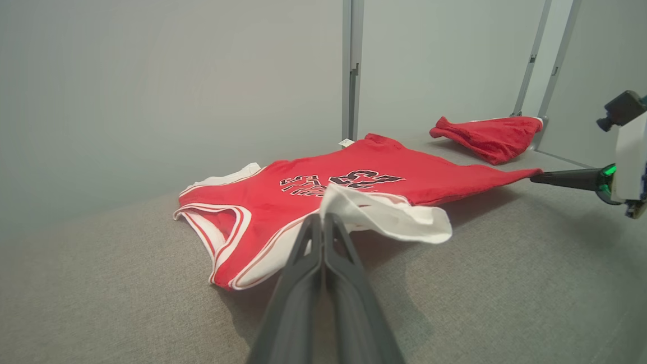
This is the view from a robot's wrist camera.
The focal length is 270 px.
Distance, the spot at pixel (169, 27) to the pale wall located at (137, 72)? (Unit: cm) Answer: 11.3 cm.
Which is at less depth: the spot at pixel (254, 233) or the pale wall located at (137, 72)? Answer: The spot at pixel (254, 233).
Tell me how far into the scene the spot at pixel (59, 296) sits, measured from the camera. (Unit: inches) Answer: 9.3 in.
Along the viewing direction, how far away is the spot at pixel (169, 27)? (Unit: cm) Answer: 58.1 cm.
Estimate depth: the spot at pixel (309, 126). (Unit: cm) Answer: 83.4 cm.
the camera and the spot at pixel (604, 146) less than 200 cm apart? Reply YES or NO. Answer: YES.
